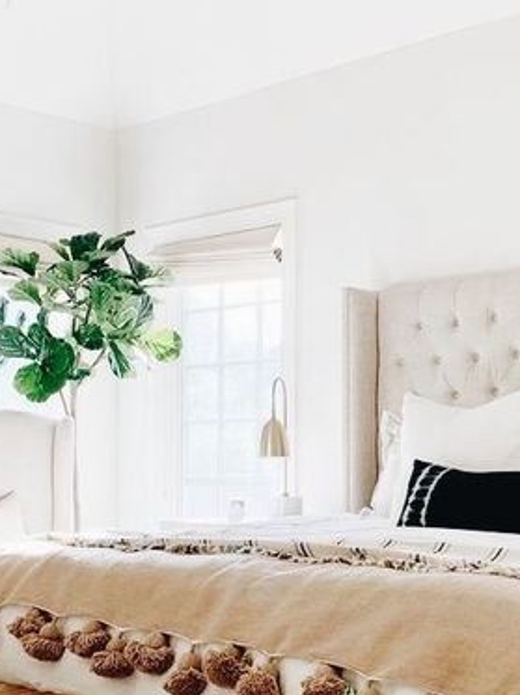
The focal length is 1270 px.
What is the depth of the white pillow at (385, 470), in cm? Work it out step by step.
Edge pixels: (393, 411), (380, 515)
Real size ≈ 37.4 cm
Size in the image = √((393 - 380)² + (515 - 411)²) = 105 px
Distance from the camera = focal length · real size / size in the image = 1270 · 37.4 / 105 = 452.4 cm
